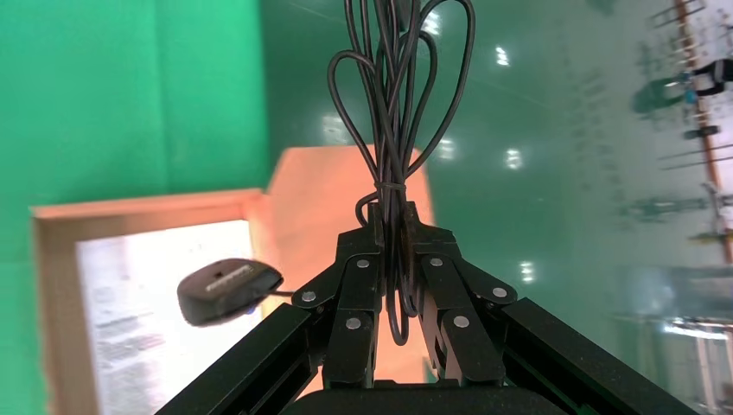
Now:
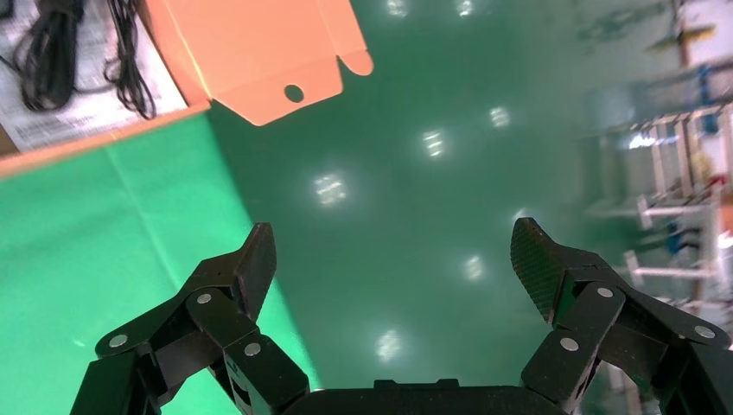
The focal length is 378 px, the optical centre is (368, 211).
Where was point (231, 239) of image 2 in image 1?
out of view
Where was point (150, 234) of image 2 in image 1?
out of view
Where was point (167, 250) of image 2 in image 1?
out of view
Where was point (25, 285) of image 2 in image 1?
out of view
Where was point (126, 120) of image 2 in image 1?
out of view
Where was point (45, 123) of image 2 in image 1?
out of view
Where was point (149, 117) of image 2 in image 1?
out of view
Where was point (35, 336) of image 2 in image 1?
out of view
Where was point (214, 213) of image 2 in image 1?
out of view
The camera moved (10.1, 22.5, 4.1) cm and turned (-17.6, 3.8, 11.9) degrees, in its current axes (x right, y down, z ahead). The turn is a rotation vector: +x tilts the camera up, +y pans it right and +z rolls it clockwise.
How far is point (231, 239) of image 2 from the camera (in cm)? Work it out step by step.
Match in image 1: out of view, so can't triangulate
Depth by eye ≈ 46.2 cm
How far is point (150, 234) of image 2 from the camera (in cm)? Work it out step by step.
Match in image 1: out of view, so can't triangulate
Depth by eye ≈ 39.8 cm
